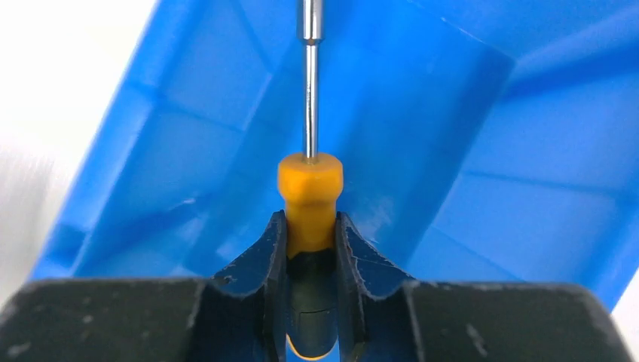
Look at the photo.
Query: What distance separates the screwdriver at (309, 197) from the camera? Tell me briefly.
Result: The depth is 0.116 m.
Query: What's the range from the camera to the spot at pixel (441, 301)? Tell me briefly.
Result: Somewhere near 0.033 m.
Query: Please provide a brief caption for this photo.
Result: Gripper holding a screwdriver over a blue bin
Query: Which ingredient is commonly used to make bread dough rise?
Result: Yeast
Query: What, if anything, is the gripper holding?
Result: A screwdriver with an orange and black handle
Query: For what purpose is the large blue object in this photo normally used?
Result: It is normally used for holding or storing items.
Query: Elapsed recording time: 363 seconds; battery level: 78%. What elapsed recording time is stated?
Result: The stated elapsed recording time is 363 seconds.
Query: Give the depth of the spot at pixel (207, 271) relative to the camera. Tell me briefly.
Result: It's 0.208 m away.
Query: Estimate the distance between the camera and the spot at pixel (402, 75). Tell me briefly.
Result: About 0.197 m from the camera.
